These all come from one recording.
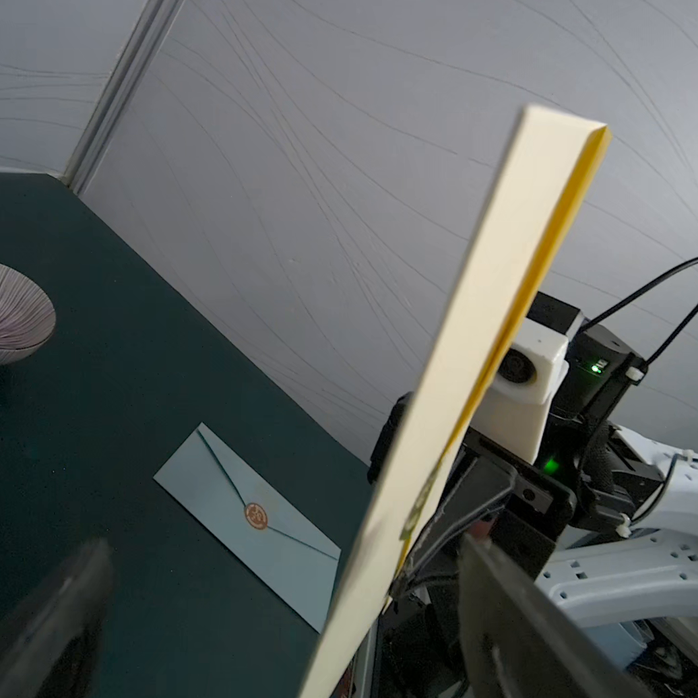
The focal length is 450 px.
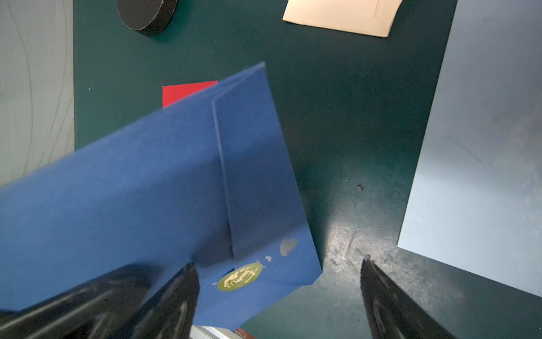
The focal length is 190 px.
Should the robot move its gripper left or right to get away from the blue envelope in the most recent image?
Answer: right
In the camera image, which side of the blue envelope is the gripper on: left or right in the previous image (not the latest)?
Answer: right
